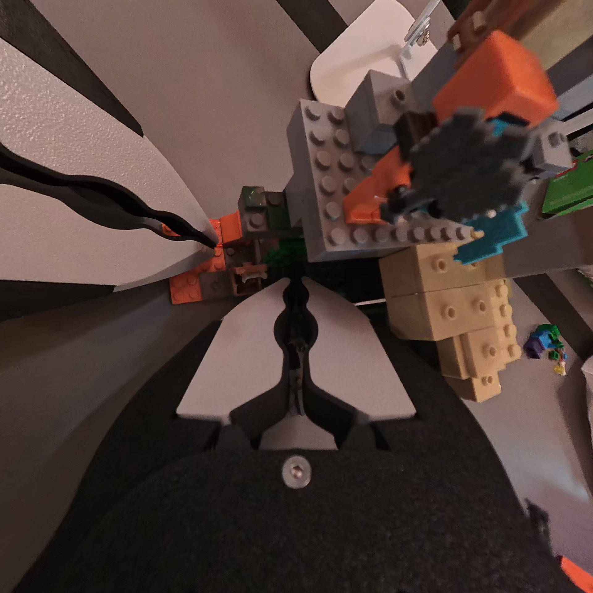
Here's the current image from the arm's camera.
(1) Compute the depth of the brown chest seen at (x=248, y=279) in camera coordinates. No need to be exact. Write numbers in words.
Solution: fourteen centimetres
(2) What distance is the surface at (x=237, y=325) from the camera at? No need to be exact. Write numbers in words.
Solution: nine centimetres
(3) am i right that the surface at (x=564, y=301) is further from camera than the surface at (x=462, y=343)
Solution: yes
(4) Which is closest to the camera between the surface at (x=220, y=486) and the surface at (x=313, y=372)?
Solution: the surface at (x=220, y=486)
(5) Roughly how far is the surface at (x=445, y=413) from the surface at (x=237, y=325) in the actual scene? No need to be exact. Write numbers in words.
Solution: seven centimetres
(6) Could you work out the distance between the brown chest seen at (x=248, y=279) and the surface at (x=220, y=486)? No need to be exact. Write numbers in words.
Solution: ten centimetres
